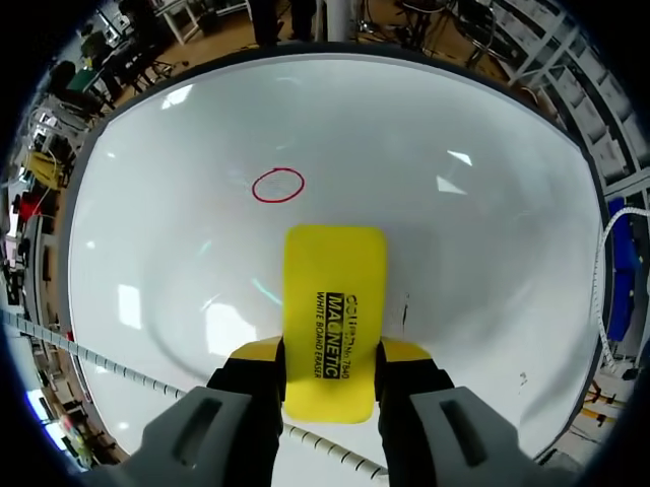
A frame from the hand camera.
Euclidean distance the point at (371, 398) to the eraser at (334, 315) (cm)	4.9
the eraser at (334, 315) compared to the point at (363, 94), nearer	eraser at (334, 315)
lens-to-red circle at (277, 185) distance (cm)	13.4
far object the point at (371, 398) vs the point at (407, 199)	point at (407, 199)
